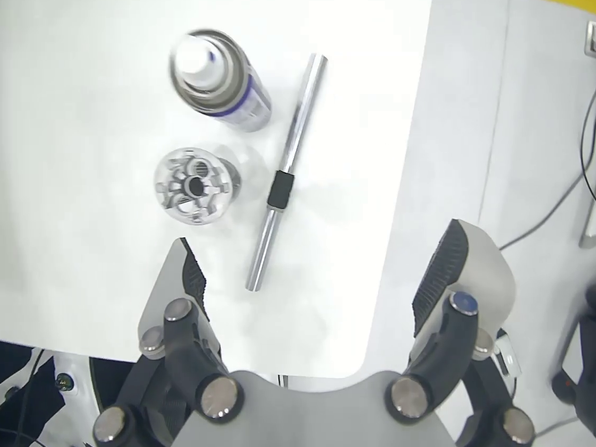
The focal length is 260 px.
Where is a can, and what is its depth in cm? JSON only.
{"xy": [213, 75], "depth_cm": 12.7}
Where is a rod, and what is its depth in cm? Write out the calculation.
Position in the image: (278, 195)
Opposite edges: (251, 291), (320, 54)
Size in pixels = √((320 - 251)² + (291 - 54)²) = 247 px
Physical size ≈ 23.2 cm
Depth = focal length × physical size / size in pixels = 260 × 23.2 / 247 = 24.4 cm
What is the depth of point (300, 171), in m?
0.245
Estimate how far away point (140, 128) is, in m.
0.229
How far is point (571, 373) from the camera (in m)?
0.933
